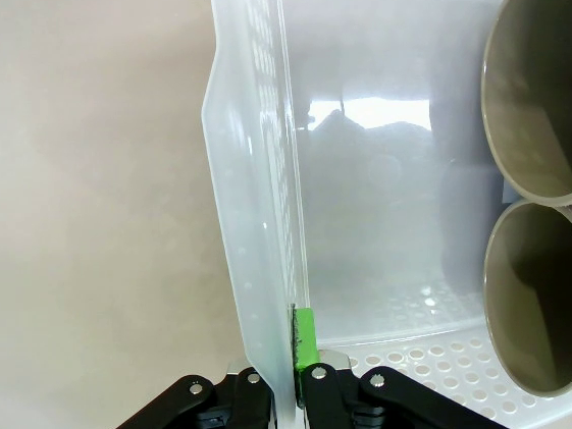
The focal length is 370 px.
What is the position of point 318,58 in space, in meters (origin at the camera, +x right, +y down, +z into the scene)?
(0.014, -0.065, 0.144)

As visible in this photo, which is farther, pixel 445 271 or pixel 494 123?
pixel 445 271

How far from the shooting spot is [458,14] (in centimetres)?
13.4

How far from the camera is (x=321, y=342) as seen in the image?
19.2 centimetres

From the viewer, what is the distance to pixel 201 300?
18.5 cm

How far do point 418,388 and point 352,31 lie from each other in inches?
5.26

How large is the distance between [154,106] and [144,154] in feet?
0.075

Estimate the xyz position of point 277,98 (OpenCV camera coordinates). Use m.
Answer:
(-0.003, -0.049, 0.150)

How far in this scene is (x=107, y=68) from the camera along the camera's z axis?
5.75 inches

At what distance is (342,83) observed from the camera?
147mm

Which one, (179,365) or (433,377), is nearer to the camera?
(433,377)

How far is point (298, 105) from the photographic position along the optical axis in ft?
0.496

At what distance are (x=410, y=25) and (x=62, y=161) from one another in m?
0.175

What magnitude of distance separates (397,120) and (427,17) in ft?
0.160

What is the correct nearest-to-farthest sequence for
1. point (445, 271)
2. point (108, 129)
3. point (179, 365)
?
1. point (108, 129)
2. point (445, 271)
3. point (179, 365)

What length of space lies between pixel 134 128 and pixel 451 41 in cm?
14.7

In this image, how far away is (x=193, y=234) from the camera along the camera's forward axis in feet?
0.567

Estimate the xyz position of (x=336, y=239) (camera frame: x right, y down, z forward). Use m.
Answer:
(0.024, 0.012, 0.172)

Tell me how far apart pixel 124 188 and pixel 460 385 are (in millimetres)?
194

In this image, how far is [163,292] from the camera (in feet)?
0.606

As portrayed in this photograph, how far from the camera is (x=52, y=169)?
163 mm

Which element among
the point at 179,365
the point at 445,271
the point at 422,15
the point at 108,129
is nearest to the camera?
the point at 422,15

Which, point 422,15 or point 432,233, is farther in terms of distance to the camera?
point 432,233
